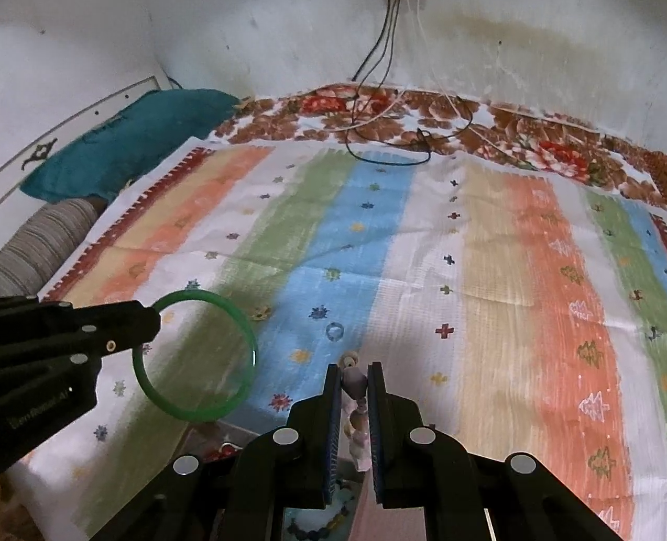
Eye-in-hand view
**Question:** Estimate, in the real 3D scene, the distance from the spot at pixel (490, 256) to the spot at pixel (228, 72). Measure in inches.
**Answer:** The distance is about 42 inches.

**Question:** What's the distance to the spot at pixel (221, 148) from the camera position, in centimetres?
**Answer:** Looks like 80 centimetres.

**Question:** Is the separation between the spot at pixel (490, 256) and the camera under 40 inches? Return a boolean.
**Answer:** True

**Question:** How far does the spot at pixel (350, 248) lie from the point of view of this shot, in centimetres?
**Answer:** The spot at pixel (350, 248) sits about 44 centimetres away.

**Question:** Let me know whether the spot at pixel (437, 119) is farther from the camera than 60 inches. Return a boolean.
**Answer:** False

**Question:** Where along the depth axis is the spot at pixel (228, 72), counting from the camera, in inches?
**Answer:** About 38 inches from the camera.

